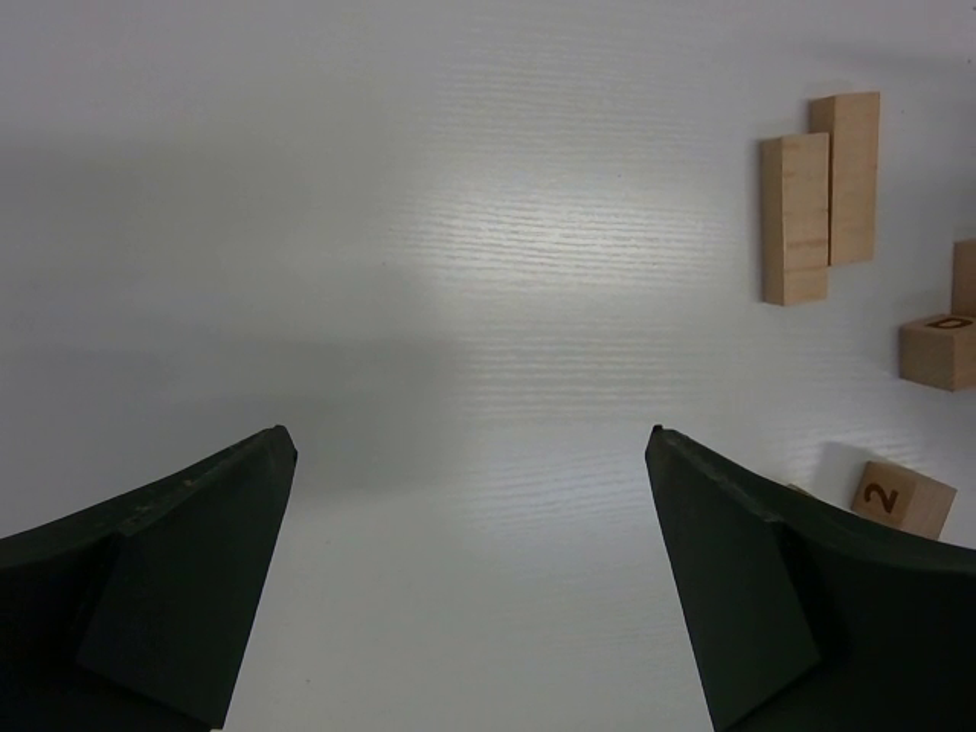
Query: If you were aiming the camera, would you swing it left or right to put the narrow block seen at (798,159) dead centre?
Result: Right
Query: Rotate the picture 90 degrees clockwise: which edge, bottom or top, is the narrow block seen at (798,159) now closer to?
Result: Bottom
